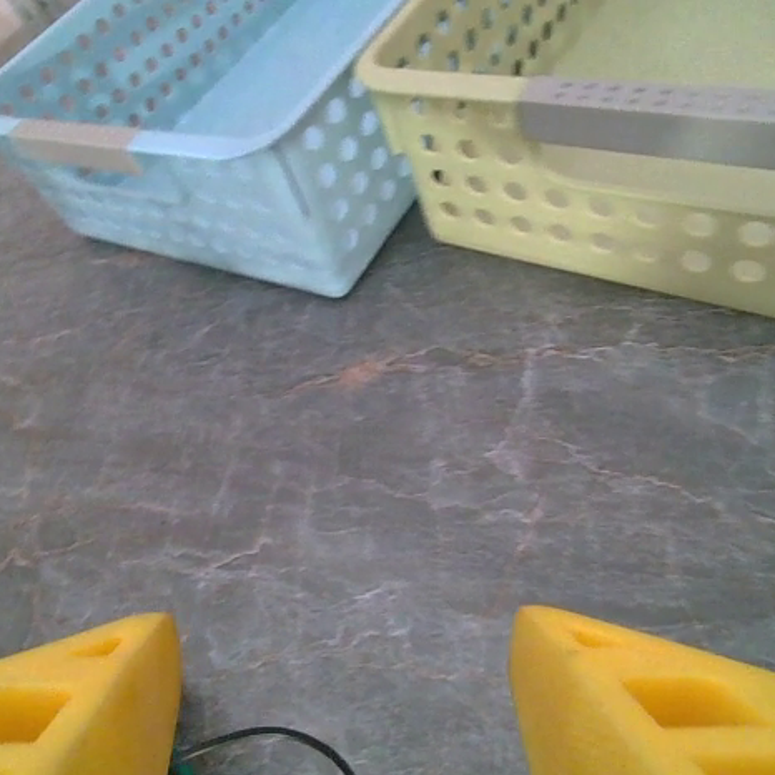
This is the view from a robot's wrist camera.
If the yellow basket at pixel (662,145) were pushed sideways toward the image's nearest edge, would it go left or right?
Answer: Right
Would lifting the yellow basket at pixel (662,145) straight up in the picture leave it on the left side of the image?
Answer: No
